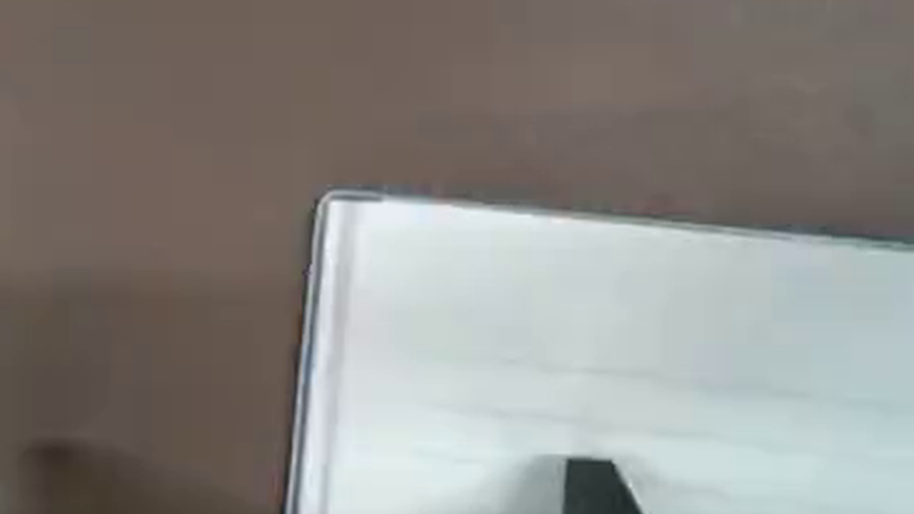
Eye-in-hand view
Is the notebook at pixel (877, 432) less than 5 centimetres from where the fingers end? Reply YES or NO.
NO
